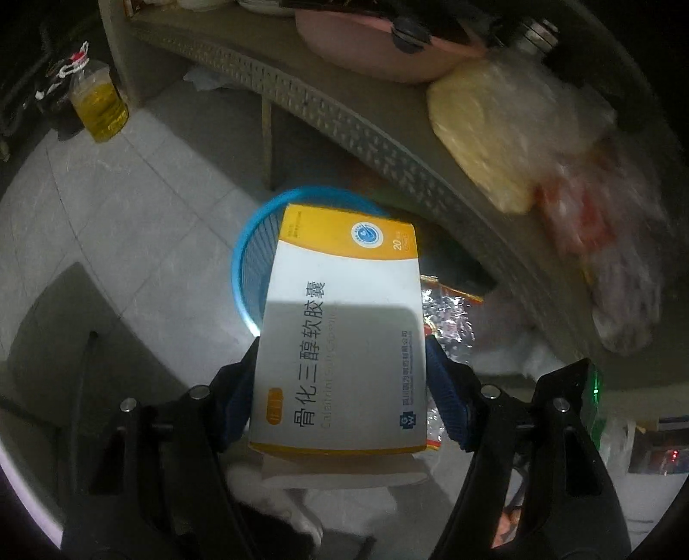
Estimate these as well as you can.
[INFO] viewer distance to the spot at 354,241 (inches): 5
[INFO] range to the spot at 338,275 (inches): 5
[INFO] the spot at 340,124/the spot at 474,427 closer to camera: spot at 474,427
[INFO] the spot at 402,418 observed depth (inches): 4
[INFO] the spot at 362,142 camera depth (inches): 11
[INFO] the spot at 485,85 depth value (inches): 8
